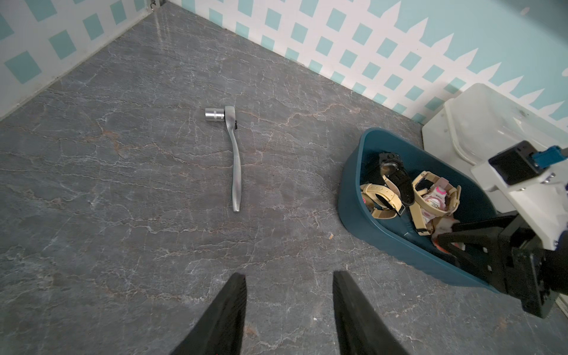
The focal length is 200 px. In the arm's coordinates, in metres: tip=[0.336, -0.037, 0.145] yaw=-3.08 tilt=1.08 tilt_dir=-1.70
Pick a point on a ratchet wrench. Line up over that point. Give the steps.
Ratchet wrench: pixel (234, 159)
Where the gripper would land: (244, 298)
Error right in the image ≈ -0.031 m
Error up in the image ≈ 0.142 m
Image right, in the arm's axes = (cos(yaw), sin(yaw)) = (cos(-3.08), sin(-3.08)) = (-0.998, -0.062)
Image up, in the arm's axes = (-sin(yaw), cos(yaw)) = (0.062, -0.998)
Move = error right * image right + error up * image up = -0.031 * (-0.998, -0.062) + 0.142 * (0.062, -0.998) = (0.040, -0.140) m
Target = tip + move = (0.336, -0.037) + (0.040, -0.140) = (0.376, -0.177) m
Length of the move = sqrt(0.040^2 + (-0.140)^2) = 0.146 m
Lined up already (within 0.02 m)? 0.146 >= 0.02, so no
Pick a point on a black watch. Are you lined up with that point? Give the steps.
Black watch: pixel (392, 163)
Where the gripper would land: (244, 298)
Error right in the image ≈ 0.205 m
Error up in the image ≈ 0.170 m
Image right, in the arm's axes = (cos(yaw), sin(yaw)) = (cos(-3.08), sin(-3.08)) = (-0.998, -0.062)
Image up, in the arm's axes = (-sin(yaw), cos(yaw)) = (0.062, -0.998)
Move = error right * image right + error up * image up = 0.205 * (-0.998, -0.062) + 0.170 * (0.062, -0.998) = (-0.194, -0.182) m
Target = tip + move = (0.336, -0.037) + (-0.194, -0.182) = (0.142, -0.219) m
Length of the move = sqrt((-0.194)^2 + (-0.182)^2) = 0.266 m
Lined up (within 0.02 m)? 0.266 >= 0.02, so no
